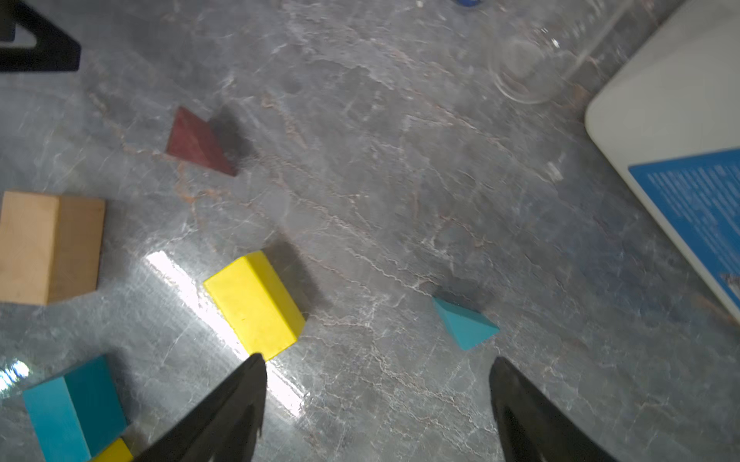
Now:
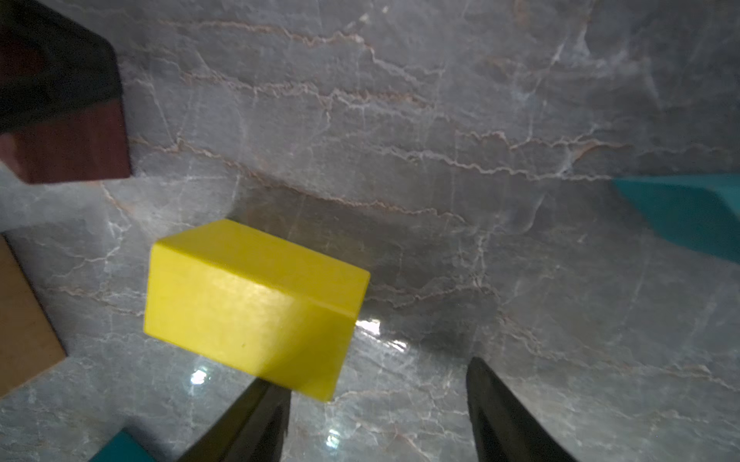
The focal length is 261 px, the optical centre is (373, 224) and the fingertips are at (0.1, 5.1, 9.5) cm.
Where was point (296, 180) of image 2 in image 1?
[301, 245]
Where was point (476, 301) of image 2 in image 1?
[364, 334]
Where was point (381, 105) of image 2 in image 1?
[352, 230]
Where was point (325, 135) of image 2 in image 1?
[323, 231]
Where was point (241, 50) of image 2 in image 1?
[301, 182]
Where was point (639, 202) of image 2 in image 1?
[440, 310]
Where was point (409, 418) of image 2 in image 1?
[308, 393]
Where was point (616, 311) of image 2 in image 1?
[422, 358]
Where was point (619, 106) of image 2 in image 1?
[440, 269]
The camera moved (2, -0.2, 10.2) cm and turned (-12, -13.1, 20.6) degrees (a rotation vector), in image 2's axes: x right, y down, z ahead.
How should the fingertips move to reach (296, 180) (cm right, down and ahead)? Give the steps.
Match in image 1: (301, 245)
Lens distortion: small
Without the rotation = (301, 245) rotated by (12, 13.1, -20.6) degrees = (363, 204)
Parallax in x = 363 − 296 = 67 px
Pixels from centre = 363 − 373 = -10 px
Depth = (focal length × move right − pixels from centre × move ahead) / parallax = (261 × 2 − (-10) × 10.2) / 67 = (522 − (-102)) / 67 = 624 / 67 = 9.3 cm
Right of the camera = (x − centre x) × depth / focal length = (296 − 373) × 9.3 / 261 = -2.7 cm
Down from the camera = (y − centre y) × depth / focal length = (180 − 224) × 9.3 / 261 = -1.6 cm
From the fingertips = (right, down, depth) − fingertips = (-2.7, -1.6, 9.3) − (0.1, 5.1, 9.5) = (-2.8, -6.7, -0.2) cm
Would the fingertips close on that exact spot? no
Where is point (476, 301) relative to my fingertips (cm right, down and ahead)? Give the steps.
Match in image 1: (364, 334)
Lens distortion: small, but non-square pixels can throw off triangulation
Depth ≈ 9.6 cm
Right of the camera ≈ 3.8 cm
Down from the camera ≈ 2.6 cm
From the fingertips = (right, down, depth) − fingertips = (3.8, 2.6, 9.6) − (0.1, 5.1, 9.5) = (3.7, -2.5, 0.1) cm
Would the fingertips close on that exact spot? no
